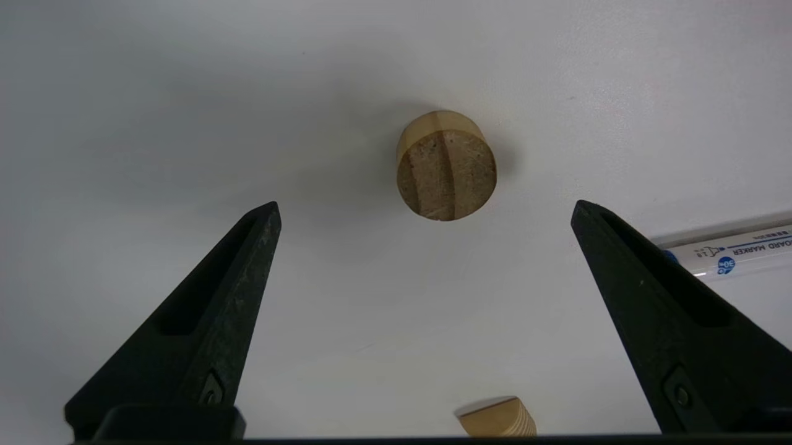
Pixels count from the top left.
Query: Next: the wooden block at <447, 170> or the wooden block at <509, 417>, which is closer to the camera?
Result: The wooden block at <447, 170>.
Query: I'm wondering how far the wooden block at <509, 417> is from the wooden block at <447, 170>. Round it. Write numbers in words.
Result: Six inches.
